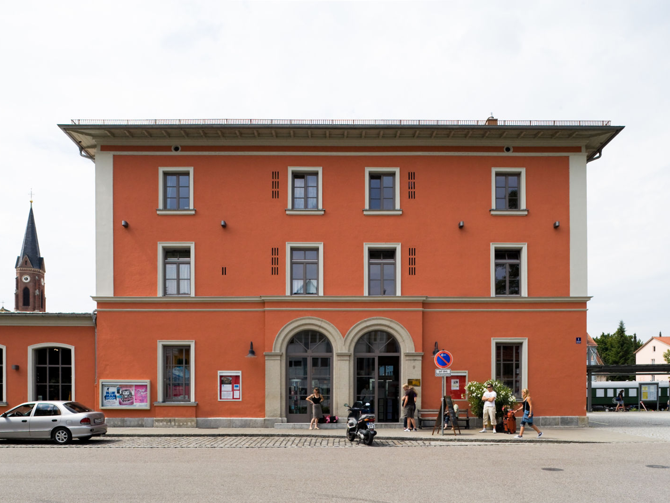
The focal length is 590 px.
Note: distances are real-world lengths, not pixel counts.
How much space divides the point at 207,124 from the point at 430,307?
9933 millimetres

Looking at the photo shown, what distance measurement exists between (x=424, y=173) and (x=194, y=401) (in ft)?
37.0

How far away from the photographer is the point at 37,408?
1689 cm

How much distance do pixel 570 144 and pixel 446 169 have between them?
4.52 metres

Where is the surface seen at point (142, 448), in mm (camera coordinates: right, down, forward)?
(-5098, 5221, 15630)

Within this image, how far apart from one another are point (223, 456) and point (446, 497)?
6.46m

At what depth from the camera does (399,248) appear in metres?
20.7

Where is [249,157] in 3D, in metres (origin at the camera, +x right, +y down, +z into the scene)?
(-3.04, -3.33, 20.93)

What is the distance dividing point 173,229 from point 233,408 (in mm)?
6557

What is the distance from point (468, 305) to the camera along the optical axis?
20.6 m

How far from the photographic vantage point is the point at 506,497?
961 cm

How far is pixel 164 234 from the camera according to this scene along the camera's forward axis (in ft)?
67.9

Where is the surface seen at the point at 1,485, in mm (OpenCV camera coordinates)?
(-5974, 4179, 10533)

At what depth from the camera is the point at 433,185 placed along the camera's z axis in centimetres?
2097

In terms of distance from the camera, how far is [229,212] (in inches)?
818

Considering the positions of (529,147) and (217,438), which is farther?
(529,147)

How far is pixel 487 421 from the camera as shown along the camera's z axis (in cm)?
1897

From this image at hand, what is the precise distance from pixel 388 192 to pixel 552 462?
1082 centimetres

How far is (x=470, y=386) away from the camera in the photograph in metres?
19.8
